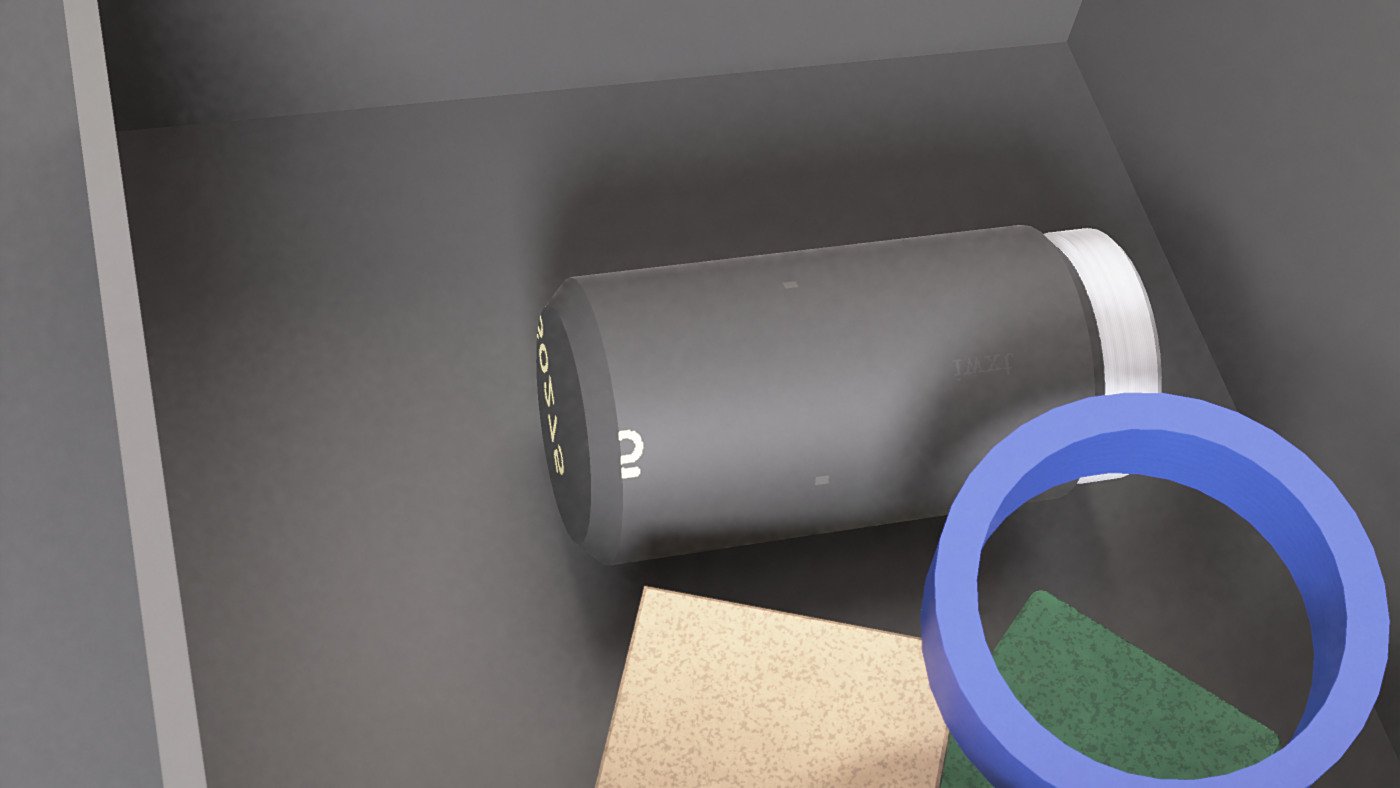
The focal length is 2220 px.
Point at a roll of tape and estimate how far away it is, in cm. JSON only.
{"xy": [1205, 464], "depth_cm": 47.9}
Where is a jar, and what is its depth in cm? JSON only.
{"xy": [822, 382], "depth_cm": 51.4}
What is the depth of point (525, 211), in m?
0.616
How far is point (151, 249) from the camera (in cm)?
59.1
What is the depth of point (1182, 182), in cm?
62.3
